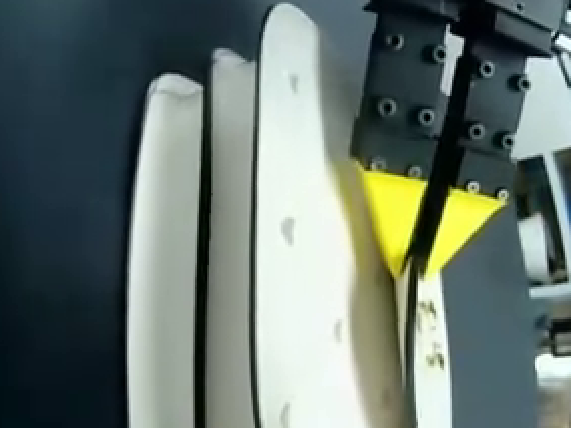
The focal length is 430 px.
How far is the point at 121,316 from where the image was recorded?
12.7cm

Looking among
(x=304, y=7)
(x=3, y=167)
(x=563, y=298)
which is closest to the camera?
(x=3, y=167)

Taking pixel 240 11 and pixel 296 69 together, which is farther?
pixel 240 11

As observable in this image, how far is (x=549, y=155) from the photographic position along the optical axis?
92.55 inches

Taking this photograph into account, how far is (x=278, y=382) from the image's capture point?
0.10m

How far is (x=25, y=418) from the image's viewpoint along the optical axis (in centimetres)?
9.3

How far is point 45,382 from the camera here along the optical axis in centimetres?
10.2

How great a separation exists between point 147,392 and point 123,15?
0.511 ft

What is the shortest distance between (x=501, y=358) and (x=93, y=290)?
0.43 meters

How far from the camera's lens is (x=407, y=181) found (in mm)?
143

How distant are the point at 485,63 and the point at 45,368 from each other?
169 millimetres

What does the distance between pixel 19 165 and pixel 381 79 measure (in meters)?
0.12

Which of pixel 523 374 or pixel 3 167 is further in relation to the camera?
pixel 523 374

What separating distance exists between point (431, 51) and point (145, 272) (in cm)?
11.9

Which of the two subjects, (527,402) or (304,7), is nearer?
(304,7)

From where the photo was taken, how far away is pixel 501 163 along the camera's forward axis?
0.456 feet

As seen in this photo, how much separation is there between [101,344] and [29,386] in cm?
2.7

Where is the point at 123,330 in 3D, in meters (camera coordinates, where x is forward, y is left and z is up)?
(0.126, 0.052, -0.035)

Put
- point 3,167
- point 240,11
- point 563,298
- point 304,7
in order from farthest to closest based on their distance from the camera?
point 563,298 > point 304,7 > point 240,11 > point 3,167

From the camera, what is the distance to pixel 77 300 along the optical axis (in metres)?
0.12

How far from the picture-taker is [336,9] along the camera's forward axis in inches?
12.76

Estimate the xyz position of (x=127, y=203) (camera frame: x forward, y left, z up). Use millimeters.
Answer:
(142, 54, 6)

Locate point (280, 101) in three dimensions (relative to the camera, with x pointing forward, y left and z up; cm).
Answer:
(13.2, 0.1, 3.6)
